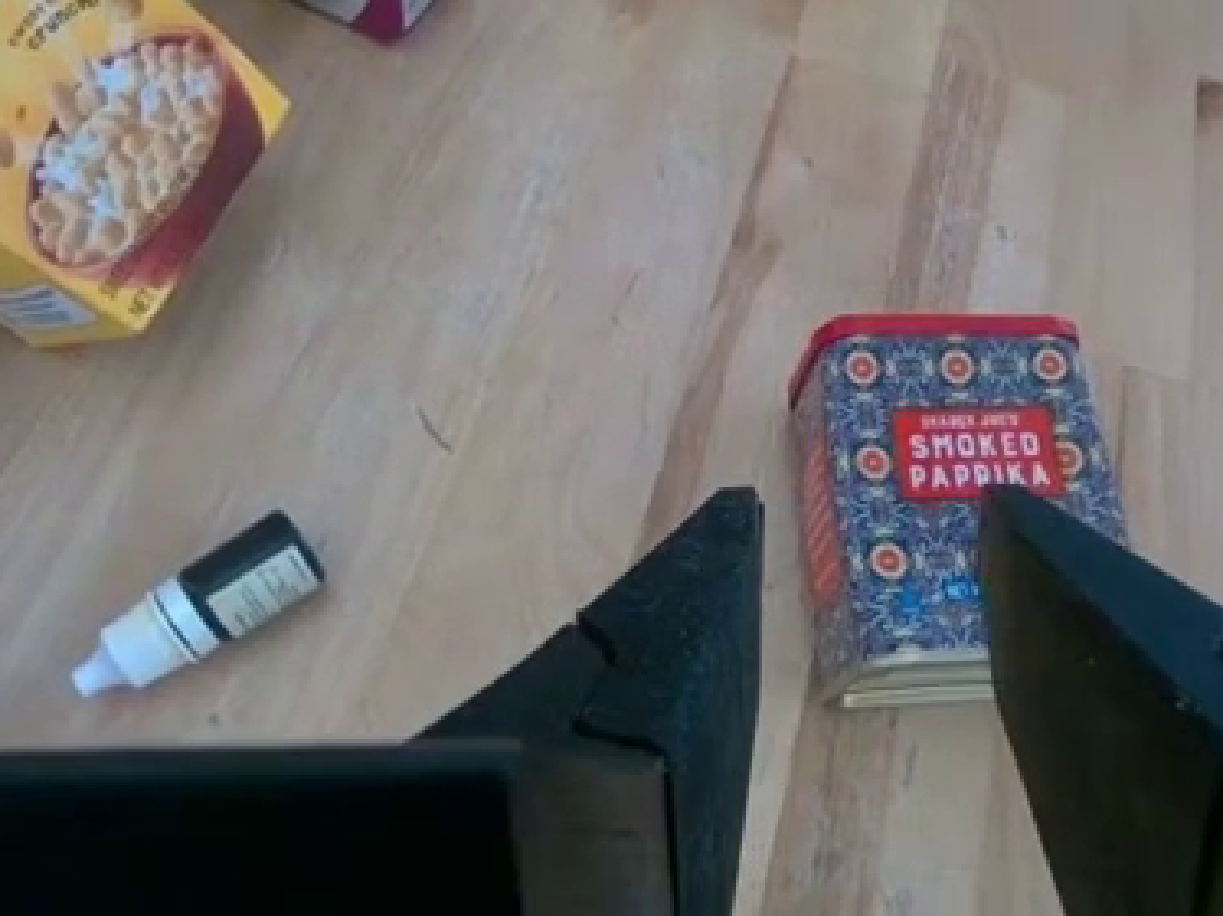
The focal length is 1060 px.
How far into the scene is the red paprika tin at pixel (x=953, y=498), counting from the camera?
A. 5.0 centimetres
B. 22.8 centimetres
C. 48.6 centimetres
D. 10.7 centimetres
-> B. 22.8 centimetres
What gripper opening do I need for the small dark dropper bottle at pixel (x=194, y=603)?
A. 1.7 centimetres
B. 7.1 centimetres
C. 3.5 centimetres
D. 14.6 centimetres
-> A. 1.7 centimetres
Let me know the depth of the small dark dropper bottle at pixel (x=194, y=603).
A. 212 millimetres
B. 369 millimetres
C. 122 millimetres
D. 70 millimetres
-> A. 212 millimetres
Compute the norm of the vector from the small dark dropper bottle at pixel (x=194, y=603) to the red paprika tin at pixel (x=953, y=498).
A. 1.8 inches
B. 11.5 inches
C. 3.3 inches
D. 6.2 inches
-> D. 6.2 inches
